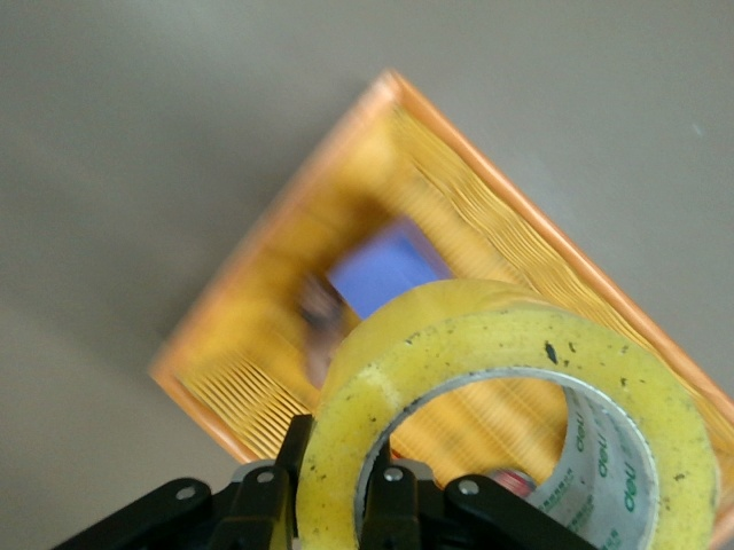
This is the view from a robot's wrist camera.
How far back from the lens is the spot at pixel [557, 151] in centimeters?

33.9 centimetres

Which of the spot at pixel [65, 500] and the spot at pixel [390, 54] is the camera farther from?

the spot at pixel [65, 500]

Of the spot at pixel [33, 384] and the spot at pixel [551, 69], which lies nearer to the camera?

the spot at pixel [551, 69]

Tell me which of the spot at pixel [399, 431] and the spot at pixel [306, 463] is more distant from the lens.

the spot at pixel [399, 431]

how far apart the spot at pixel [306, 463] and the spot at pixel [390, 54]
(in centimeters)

31.4 centimetres

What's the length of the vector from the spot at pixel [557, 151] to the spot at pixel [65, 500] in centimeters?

56.9 centimetres

